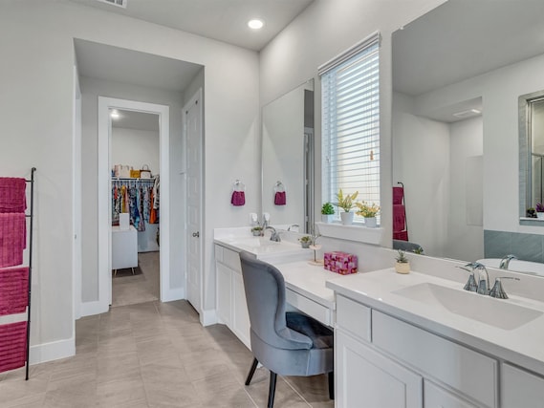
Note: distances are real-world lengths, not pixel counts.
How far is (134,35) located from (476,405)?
11.3 ft

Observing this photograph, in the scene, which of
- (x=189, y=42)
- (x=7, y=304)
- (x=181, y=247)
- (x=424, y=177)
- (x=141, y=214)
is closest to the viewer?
(x=424, y=177)

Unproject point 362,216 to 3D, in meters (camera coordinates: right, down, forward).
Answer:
(0.63, 0.09, 2.08)

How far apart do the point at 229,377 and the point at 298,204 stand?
4.93 feet

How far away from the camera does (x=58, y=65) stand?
2374mm

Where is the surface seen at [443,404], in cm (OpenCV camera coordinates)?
(59, 69, 105)

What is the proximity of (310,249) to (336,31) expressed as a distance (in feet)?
5.69

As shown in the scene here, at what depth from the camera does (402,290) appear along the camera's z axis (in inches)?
56.0

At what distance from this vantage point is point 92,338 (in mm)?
2742

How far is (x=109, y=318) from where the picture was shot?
3207 millimetres

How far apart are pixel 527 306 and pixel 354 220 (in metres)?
1.09

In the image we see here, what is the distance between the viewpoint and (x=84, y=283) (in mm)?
3295

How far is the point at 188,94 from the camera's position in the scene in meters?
3.62

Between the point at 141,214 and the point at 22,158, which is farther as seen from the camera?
the point at 141,214

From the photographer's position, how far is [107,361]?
2358mm

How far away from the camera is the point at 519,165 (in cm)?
135

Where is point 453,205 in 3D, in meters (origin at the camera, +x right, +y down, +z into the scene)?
(0.97, 0.01, 1.62)

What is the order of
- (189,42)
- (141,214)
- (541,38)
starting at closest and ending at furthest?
(541,38) < (189,42) < (141,214)

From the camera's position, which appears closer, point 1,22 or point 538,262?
point 538,262

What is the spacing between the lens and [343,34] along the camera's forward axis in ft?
7.29

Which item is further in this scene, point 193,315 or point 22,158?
point 193,315

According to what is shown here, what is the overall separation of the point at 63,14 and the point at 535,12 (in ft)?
10.4

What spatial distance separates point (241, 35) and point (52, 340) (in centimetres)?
330
